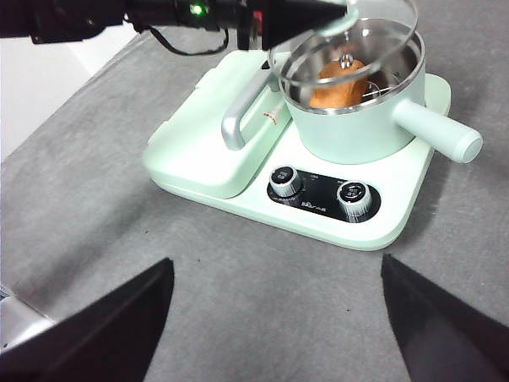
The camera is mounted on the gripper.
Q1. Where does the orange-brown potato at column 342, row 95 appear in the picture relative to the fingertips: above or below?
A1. Above.

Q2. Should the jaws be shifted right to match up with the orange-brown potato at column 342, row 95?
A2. Yes.

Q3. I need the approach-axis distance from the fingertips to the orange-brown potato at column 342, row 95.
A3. 295 millimeters.

